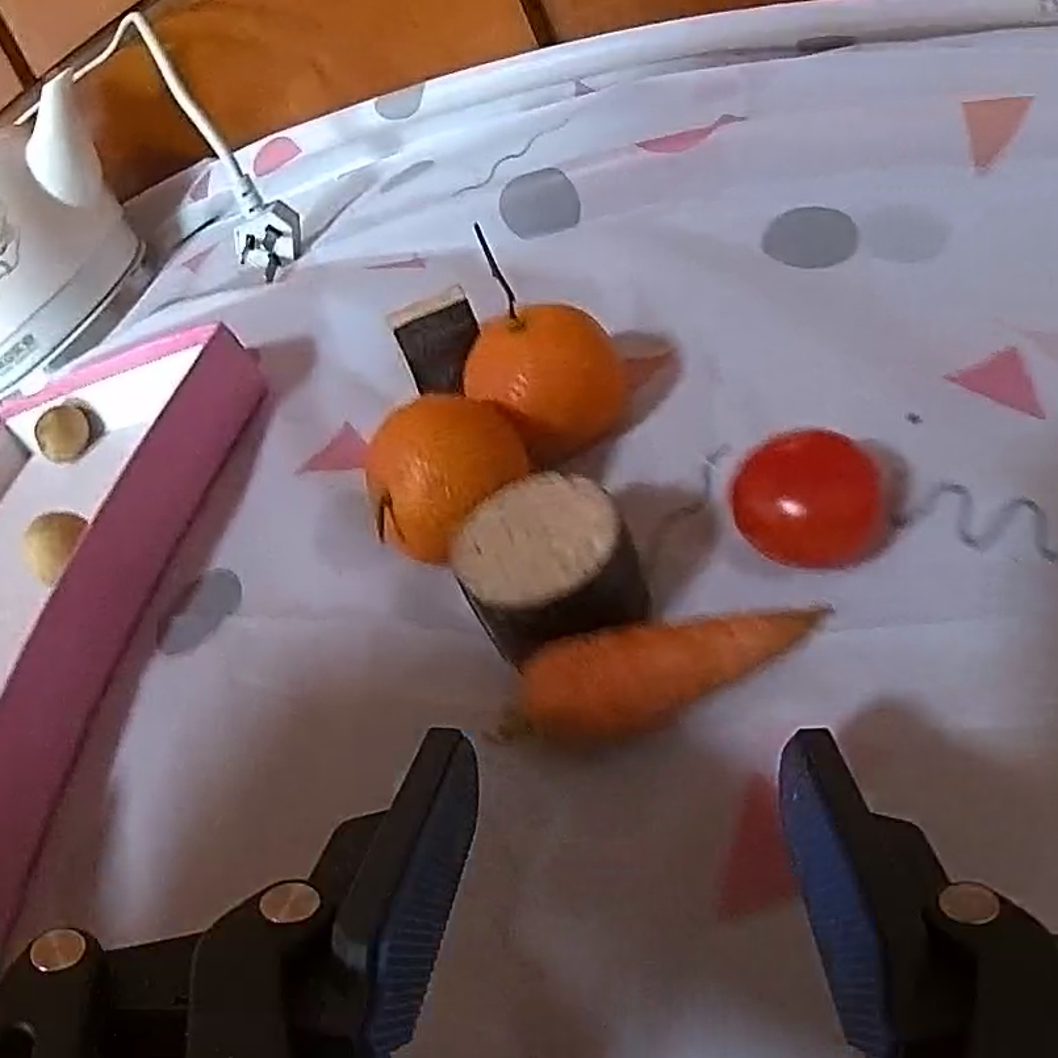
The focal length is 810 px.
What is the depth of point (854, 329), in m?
0.208
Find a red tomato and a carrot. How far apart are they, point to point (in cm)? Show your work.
Red tomato: at (808, 494), depth ~ 15.2 cm
Carrot: at (611, 684), depth ~ 13.7 cm
Offset across the image ~ 5.0 cm
Depth offset = 15.2 - 13.7 = 1.5 cm
Straight-line distance = sqrt(offset across the image**2 + depth offset**2) = sqrt(5.0**2 + 1.5**2) = 5.2 cm
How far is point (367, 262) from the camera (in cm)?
29.2
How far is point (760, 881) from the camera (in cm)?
12.4
